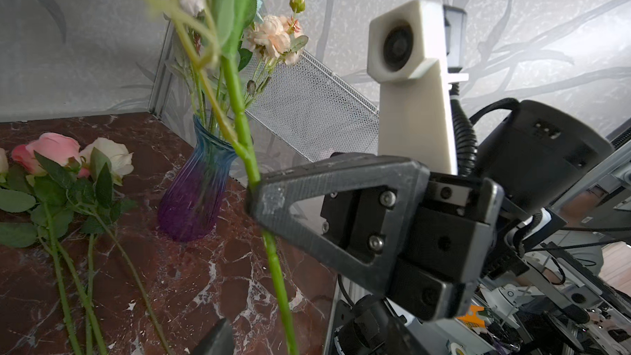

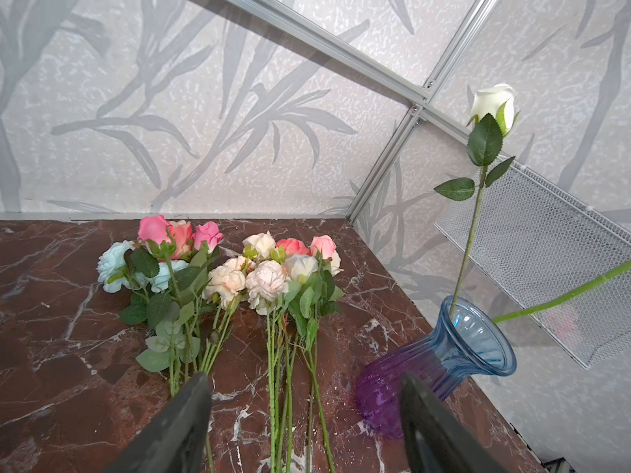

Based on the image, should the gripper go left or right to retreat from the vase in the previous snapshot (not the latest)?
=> right
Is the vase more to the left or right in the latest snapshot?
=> right
